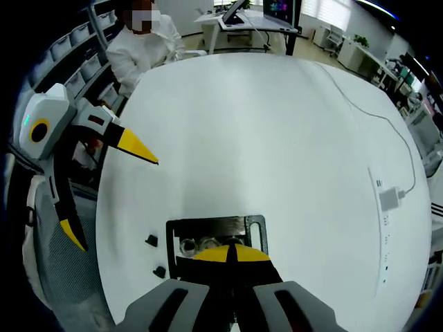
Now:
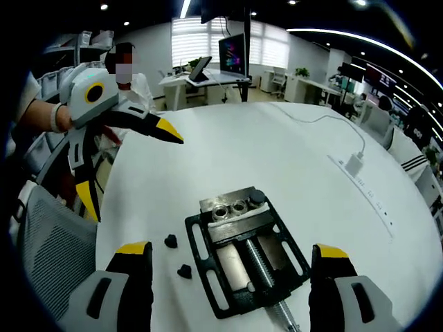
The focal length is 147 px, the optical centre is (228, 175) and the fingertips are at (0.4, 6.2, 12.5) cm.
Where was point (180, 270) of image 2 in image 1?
[155, 271]
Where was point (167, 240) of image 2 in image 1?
[147, 241]
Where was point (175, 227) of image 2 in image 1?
[158, 225]
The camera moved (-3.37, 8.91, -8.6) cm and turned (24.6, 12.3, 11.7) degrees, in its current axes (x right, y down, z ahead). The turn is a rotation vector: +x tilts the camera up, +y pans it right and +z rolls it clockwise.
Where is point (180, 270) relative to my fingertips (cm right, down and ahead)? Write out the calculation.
Match in image 1: (155, 271)
Lens distortion: too large to triangulate
Estimated depth ≈ 14.6 cm
Right of the camera ≈ -5.9 cm
Down from the camera ≈ 11.7 cm
From the fingertips = (right, down, depth) − fingertips = (-5.9, 11.7, 14.6) − (0.4, 6.2, 12.5) = (-6.3, 5.5, 2.1) cm
Is that point where the fingertips would close? no
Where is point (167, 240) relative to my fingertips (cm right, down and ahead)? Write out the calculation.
Match in image 1: (147, 241)
Lens distortion: too large to triangulate
Estimated depth ≈ 17.3 cm
Right of the camera ≈ -8.3 cm
Down from the camera ≈ 8.8 cm
From the fingertips = (right, down, depth) − fingertips = (-8.3, 8.8, 17.3) − (0.4, 6.2, 12.5) = (-8.7, 2.6, 4.8) cm
Is that point where the fingertips would close? no
